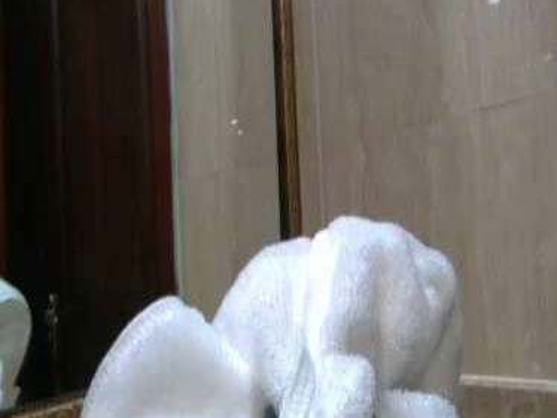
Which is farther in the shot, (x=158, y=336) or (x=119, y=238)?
(x=119, y=238)

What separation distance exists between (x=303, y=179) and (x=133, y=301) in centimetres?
57.7

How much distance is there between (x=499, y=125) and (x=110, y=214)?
968 millimetres

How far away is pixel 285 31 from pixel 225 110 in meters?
0.261

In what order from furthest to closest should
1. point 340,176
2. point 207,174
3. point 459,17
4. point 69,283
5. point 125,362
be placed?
point 69,283, point 207,174, point 340,176, point 459,17, point 125,362

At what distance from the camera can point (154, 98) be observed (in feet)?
3.446

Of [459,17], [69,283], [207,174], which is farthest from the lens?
[69,283]

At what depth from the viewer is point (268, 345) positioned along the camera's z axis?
0.703ft

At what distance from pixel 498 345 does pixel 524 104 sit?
0.250 m

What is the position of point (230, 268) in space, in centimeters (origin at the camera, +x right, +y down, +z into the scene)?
(-9.2, 8.6, 92.5)

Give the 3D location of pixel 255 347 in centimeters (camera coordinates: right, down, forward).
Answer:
(-1.0, 4.7, 21.7)

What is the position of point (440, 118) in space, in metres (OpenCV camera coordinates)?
(0.242, -0.101, 0.724)

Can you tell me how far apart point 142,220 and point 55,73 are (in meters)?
0.575

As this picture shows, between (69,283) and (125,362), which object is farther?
(69,283)

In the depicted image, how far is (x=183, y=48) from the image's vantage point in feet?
3.423

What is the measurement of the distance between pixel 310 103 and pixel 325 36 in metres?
0.091

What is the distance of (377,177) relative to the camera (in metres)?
0.775

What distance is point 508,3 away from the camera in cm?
68.0

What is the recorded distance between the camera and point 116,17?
130.3cm

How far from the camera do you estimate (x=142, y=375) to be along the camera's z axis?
8.44 inches

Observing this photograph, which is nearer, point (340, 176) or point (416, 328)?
point (416, 328)

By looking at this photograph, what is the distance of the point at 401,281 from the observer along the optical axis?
217 mm

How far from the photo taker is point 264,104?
917 millimetres
